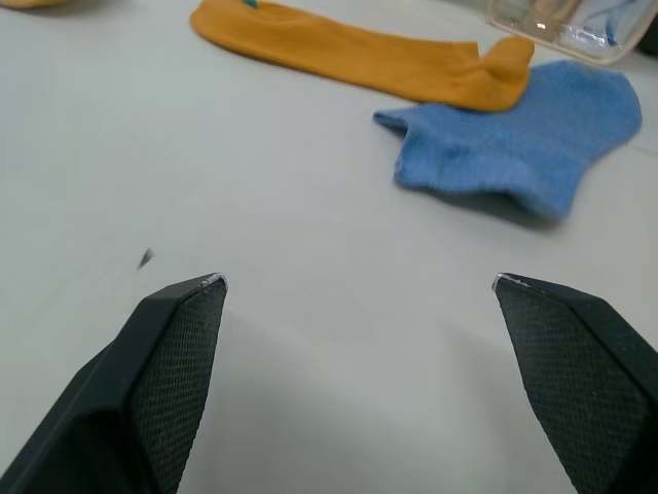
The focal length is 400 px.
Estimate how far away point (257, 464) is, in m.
0.090
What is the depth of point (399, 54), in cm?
25.8
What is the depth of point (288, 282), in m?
0.134
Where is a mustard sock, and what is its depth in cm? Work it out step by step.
Location: (412, 69)
Opposite edges: (196, 31), (527, 77)
Apparent size = sqrt((527 - 196)^2 + (77 - 31)^2) = 334 px
Actual size: about 20.7 cm
Distance = focal length * actual size / apparent size = 400 * 20.7 / 334 = 24.8 cm
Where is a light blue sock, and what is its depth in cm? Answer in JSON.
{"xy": [531, 151], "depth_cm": 19.8}
